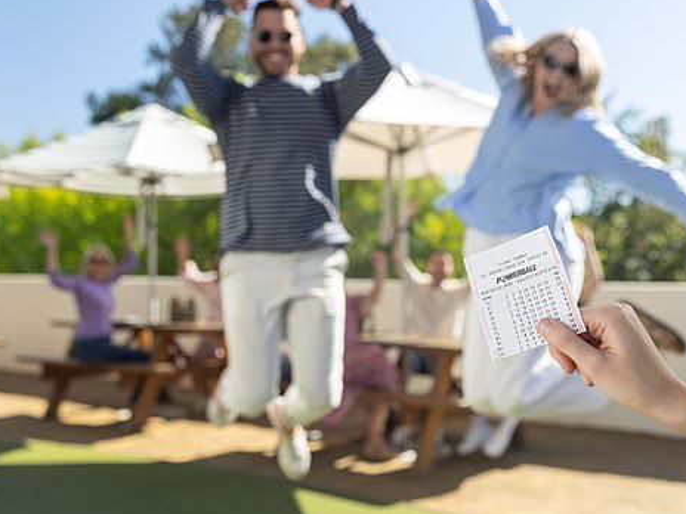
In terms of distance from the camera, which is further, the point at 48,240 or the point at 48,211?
the point at 48,211

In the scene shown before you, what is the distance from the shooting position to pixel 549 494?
4212mm

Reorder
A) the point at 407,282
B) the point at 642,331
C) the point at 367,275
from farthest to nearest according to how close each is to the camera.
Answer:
1. the point at 367,275
2. the point at 407,282
3. the point at 642,331

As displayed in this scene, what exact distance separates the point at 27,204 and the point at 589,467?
524 inches

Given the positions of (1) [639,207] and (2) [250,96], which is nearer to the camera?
(2) [250,96]

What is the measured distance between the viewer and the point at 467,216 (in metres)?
3.09

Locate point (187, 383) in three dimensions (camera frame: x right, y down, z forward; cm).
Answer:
(-135, 110, 797)

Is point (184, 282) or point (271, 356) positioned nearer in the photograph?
point (271, 356)

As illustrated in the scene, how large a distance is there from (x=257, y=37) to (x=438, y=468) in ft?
8.06

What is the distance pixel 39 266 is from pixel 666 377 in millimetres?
16292

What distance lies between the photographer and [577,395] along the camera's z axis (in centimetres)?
291

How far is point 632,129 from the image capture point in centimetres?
1916

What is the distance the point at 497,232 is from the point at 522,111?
433 mm

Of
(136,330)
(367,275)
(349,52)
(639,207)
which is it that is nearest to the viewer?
(136,330)

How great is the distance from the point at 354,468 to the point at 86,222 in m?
11.9

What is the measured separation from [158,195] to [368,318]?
2446mm

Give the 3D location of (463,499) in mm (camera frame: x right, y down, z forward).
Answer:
(539, 1088, 4082)

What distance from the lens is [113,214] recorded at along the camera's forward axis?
1557cm

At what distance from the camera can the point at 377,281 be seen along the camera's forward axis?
5153 mm

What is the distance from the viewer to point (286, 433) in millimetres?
3640

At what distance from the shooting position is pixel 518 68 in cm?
313

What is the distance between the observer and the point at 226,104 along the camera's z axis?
11.5 ft

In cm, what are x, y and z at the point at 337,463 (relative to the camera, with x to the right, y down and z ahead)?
(-3, 109, 486)
